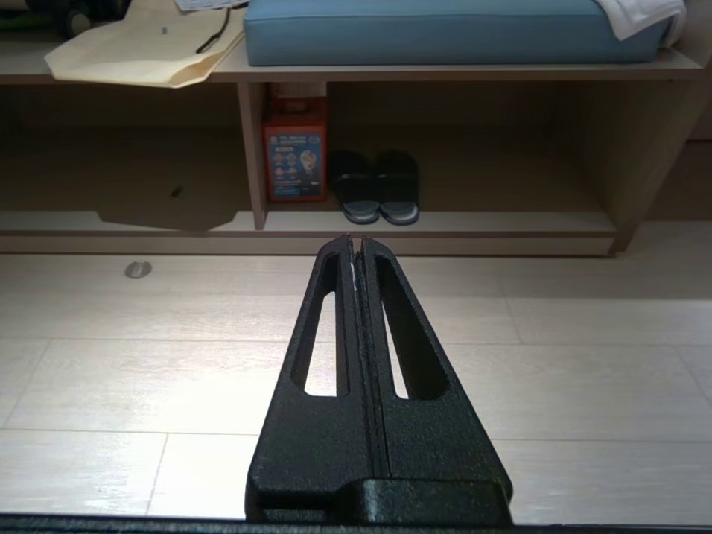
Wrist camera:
Could you figure out which of the spot at [655, 173] and the spot at [118, 494] is farther away?
The spot at [655, 173].
How far away from the viewer does the spot at [20, 156] sit?
1234mm.
What is the true 3D distance from the spot at [20, 156] to the spot at [163, 186]?
452mm.
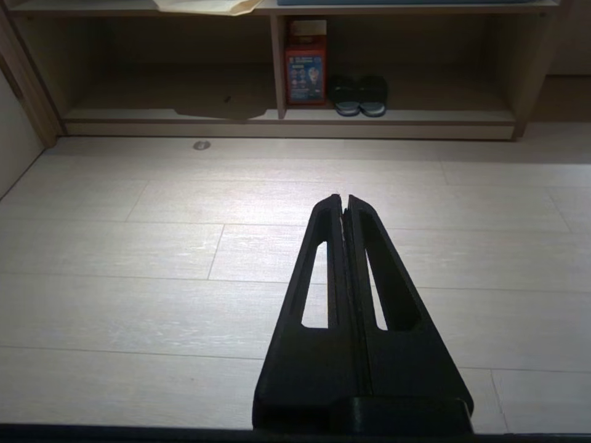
How far away from the viewer does the spot at [210, 157] sit?
1346mm.
What is the true 3D distance from the spot at [420, 59] to the spot at [234, 107]?
810mm.
